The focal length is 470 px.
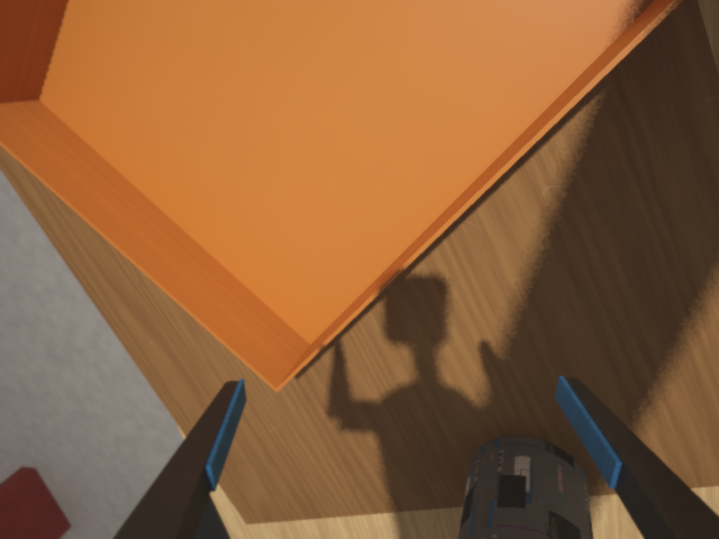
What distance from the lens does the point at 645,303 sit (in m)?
0.244

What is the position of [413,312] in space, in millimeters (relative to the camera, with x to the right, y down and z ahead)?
(34, 27, 293)

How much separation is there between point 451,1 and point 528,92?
5.5cm

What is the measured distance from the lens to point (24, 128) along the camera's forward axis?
0.968 feet

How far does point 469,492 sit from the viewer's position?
28.7 cm

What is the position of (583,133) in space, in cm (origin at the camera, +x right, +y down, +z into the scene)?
(10.7, -6.5, 22.2)

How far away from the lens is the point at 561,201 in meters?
0.238

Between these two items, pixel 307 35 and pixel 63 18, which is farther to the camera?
pixel 63 18

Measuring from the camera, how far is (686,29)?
194 mm

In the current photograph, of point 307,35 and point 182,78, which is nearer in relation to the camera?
point 307,35

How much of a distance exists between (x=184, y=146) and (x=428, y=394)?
227 millimetres

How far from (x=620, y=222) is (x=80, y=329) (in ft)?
7.099

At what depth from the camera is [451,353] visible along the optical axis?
0.296 meters

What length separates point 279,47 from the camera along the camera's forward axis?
0.250m

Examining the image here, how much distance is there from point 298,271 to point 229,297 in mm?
50

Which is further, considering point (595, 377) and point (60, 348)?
point (60, 348)

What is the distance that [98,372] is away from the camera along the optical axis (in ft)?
6.642
